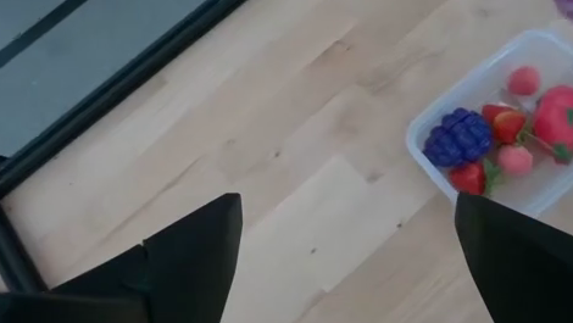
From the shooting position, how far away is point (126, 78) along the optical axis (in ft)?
1.454

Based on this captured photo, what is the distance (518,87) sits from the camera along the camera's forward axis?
33.8 cm

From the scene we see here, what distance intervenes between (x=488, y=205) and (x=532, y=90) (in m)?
0.308

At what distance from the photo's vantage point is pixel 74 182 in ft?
1.445

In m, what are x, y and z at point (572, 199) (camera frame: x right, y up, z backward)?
(0.263, -0.035, -0.342)

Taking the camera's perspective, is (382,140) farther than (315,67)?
No

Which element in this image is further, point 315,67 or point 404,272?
point 315,67

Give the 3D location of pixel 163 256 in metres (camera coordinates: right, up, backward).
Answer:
(-0.021, -0.017, -0.072)

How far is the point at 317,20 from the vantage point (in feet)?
1.420

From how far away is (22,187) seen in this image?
450 mm

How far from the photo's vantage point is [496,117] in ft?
1.101

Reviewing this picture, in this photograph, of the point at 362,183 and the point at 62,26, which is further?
the point at 62,26

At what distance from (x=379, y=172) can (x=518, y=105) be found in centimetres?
14.7

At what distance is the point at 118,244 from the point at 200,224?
36.8 cm

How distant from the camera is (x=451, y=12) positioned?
0.406 m

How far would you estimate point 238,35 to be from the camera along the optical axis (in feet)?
1.464

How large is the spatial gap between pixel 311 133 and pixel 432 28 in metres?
0.173

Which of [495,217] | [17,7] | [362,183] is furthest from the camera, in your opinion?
[17,7]

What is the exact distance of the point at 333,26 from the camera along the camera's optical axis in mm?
427

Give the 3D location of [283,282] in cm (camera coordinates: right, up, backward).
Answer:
(-0.2, -11.2, -37.5)

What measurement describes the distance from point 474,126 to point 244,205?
228mm

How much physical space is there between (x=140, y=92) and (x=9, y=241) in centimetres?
19.9

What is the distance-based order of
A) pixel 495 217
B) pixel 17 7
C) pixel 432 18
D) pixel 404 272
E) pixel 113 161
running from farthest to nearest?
pixel 17 7, pixel 113 161, pixel 432 18, pixel 404 272, pixel 495 217
